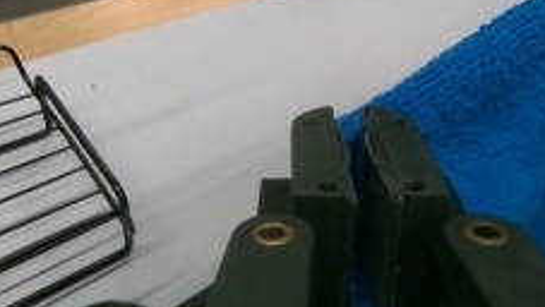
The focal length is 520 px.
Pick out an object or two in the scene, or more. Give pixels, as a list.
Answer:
- blue cloth (529, 147)

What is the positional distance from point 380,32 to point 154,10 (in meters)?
0.204

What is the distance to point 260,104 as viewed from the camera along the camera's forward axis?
360 millimetres

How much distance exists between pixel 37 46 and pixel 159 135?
16.5 centimetres

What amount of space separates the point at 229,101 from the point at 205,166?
0.063m

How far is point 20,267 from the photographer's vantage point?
260 millimetres

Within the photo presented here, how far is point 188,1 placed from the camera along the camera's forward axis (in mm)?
490

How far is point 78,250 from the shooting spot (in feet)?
0.878

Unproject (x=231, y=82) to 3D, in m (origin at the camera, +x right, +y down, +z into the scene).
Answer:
(-0.029, -0.051, 0.374)

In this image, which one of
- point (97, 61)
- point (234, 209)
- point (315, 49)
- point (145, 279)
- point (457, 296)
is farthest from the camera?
point (315, 49)

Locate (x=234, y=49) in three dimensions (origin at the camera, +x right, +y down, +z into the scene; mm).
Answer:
(-30, -82, 406)

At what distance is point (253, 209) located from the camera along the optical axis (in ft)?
0.958

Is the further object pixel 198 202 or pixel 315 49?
pixel 315 49

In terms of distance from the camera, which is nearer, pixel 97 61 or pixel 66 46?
pixel 97 61

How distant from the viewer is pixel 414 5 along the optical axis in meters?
0.477

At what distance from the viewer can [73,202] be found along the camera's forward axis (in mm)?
289

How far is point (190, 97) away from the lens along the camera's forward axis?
359 mm

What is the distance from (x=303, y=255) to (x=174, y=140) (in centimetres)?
27.2
